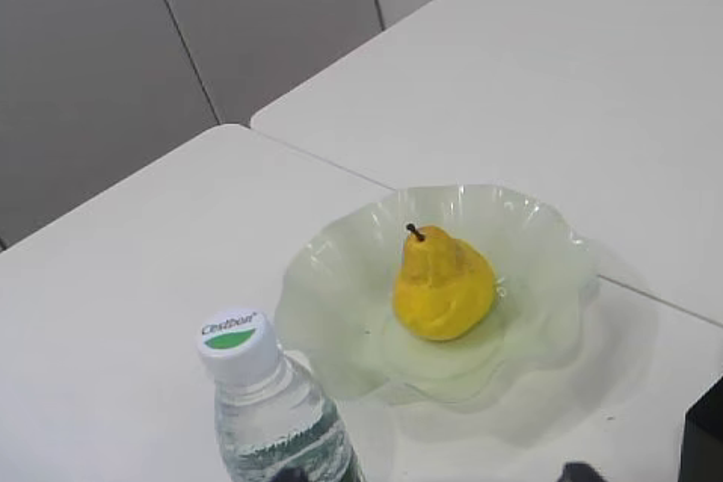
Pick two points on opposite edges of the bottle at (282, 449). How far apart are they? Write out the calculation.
True span ~ 5.8 cm
Edge pixels: (228, 472), (344, 423)
Span in the image = sqrt((344 - 228)**2 + (472 - 423)**2) = 126 px
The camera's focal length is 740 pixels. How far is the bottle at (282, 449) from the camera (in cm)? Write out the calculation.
Distance = focal length * true span / span in the image = 740 * 5.8 / 126 = 34.1 cm
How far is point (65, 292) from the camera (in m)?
0.67
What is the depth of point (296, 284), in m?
0.53
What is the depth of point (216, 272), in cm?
64.6
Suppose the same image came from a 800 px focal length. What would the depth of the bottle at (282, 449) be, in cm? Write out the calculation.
Distance = focal length * true span / span in the image = 800 * 5.8 / 126 = 36.8 cm
